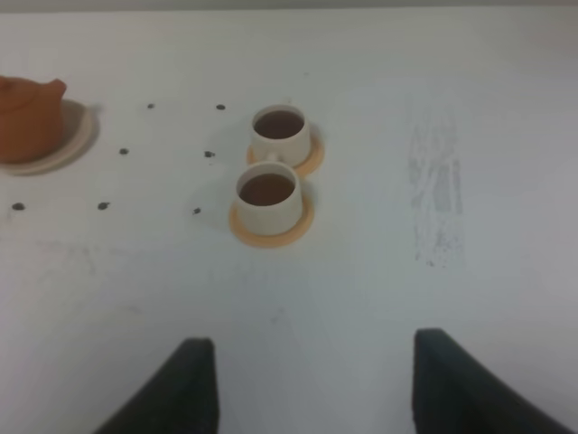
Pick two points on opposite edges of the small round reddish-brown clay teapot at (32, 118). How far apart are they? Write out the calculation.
Actual size ≈ 7.3 cm
Edge pixels: (32, 81), (32, 160)
Apparent size = 160 − 81 = 79 px
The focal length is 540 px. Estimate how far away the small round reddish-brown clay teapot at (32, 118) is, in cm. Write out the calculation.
Distance = focal length × actual size ÷ apparent size = 540 × 7.3 ÷ 79 = 49.9 cm
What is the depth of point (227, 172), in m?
0.516
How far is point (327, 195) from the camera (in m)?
0.483
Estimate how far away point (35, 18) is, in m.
0.749
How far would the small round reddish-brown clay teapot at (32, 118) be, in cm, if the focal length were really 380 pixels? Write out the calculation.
Distance = focal length × actual size ÷ apparent size = 380 × 7.3 ÷ 79 = 35.1 cm
